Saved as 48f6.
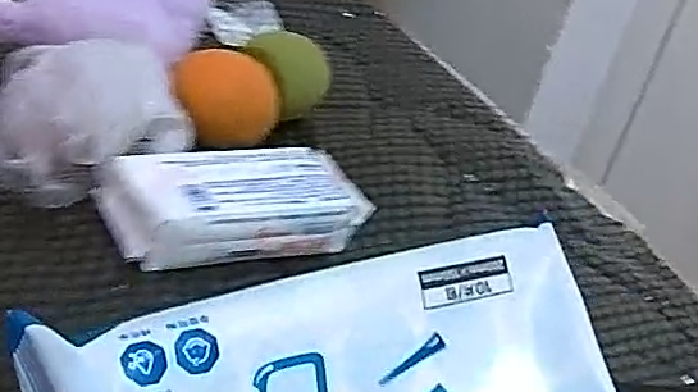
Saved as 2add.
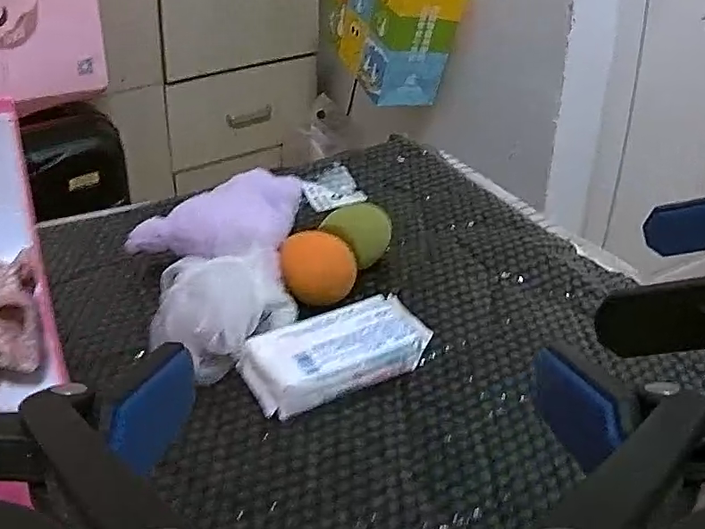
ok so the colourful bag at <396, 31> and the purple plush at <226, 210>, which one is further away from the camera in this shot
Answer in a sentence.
Of the colourful bag at <396, 31> and the purple plush at <226, 210>, the camera is farther from the colourful bag.
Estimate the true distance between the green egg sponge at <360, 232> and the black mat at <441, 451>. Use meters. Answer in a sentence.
The direct distance between the green egg sponge at <360, 232> and the black mat at <441, 451> works out to 0.149 metres.
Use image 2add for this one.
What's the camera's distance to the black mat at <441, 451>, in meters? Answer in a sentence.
From the lens, the black mat at <441, 451> is about 0.285 metres away.
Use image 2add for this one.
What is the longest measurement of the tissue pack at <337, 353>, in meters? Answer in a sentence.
Judging from the image, the tissue pack at <337, 353> is about 0.093 metres long.
